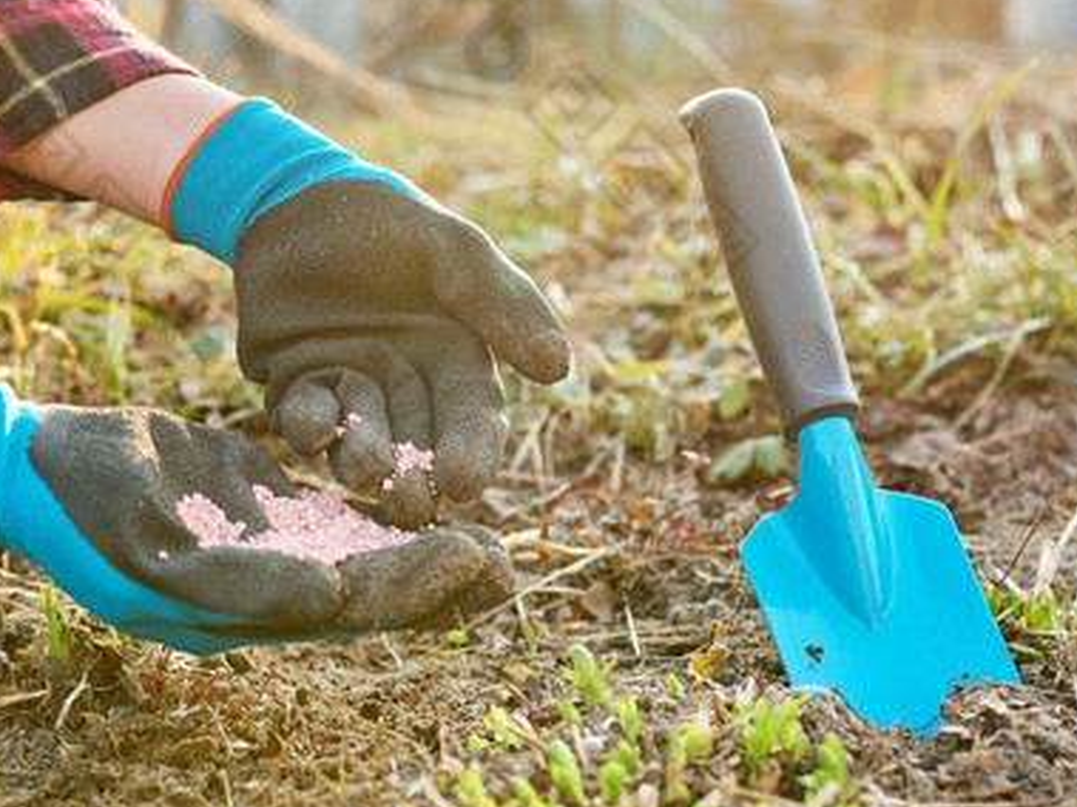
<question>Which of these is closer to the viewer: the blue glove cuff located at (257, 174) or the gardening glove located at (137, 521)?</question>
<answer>The gardening glove.</answer>
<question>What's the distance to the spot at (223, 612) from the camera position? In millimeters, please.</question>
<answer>598 millimetres.</answer>
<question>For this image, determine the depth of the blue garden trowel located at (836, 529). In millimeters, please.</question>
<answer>718 millimetres.</answer>
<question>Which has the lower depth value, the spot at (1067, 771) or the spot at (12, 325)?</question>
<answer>The spot at (1067, 771).</answer>
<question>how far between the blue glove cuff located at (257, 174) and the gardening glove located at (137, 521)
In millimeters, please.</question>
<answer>177 millimetres.</answer>
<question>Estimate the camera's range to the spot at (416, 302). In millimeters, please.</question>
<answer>724 millimetres.</answer>
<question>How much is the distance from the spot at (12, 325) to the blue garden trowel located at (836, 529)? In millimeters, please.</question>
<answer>454 millimetres.</answer>
